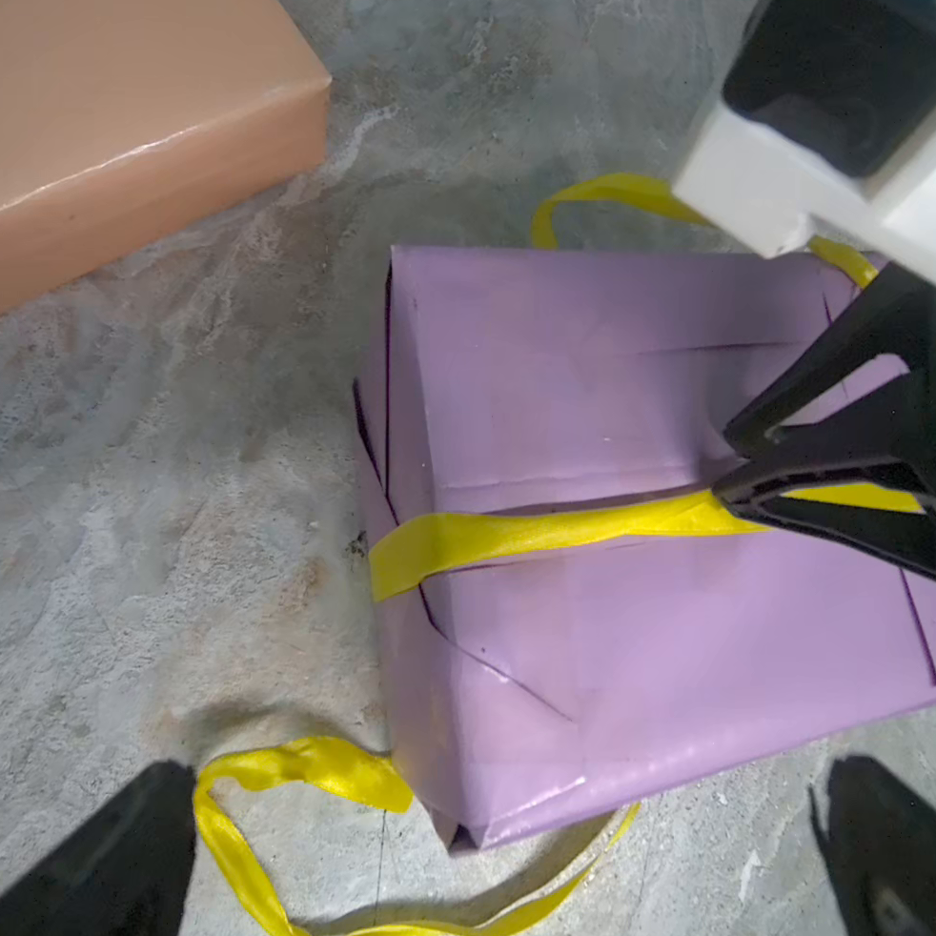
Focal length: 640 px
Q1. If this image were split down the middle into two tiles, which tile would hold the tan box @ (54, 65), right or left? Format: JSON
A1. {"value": "left"}

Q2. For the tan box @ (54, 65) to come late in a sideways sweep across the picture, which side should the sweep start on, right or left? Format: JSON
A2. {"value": "right"}

